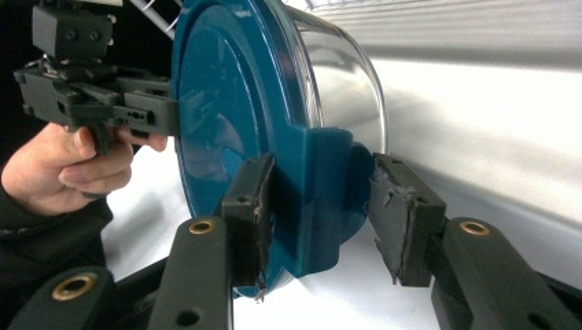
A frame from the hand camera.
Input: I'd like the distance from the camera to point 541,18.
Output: 18.6 cm.
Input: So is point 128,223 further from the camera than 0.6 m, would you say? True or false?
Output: False.
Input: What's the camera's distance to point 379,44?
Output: 26.8 cm.
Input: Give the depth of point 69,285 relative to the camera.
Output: 5.2 cm.
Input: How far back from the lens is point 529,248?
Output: 14.1 cm.
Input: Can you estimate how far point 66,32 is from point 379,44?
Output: 24.7 cm.
